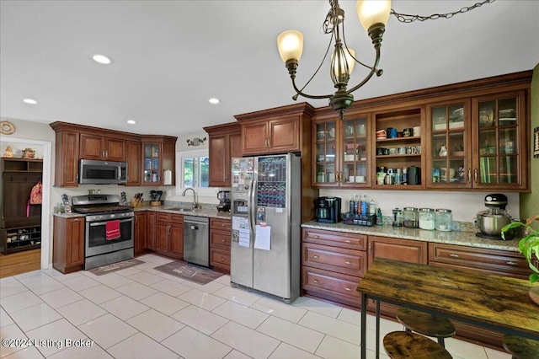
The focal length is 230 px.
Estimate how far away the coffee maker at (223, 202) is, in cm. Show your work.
Endpoints: (224, 189), (224, 211)
Actual size ≈ 41.1 cm
Apparent size = 211 − 189 = 22 px
Depth = focal length × actual size / apparent size = 230 × 41.1 / 22 = 429.7 cm
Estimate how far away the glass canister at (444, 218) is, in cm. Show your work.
Endpoints: (443, 208), (443, 231)
Actual size ≈ 26.5 cm
Apparent size = 231 − 208 = 23 px
Depth = focal length × actual size / apparent size = 230 × 26.5 / 23 = 265.0 cm
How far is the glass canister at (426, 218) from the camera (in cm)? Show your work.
Endpoints: (426, 208), (426, 230)
Actual size ≈ 25.8 cm
Apparent size = 230 − 208 = 22 px
Depth = focal length × actual size / apparent size = 230 × 25.8 / 22 = 269.7 cm
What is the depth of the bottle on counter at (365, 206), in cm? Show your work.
Endpoints: (364, 194), (364, 215)
Actual size ≈ 28.2 cm
Apparent size = 215 − 194 = 21 px
Depth = focal length × actual size / apparent size = 230 × 28.2 / 21 = 308.9 cm
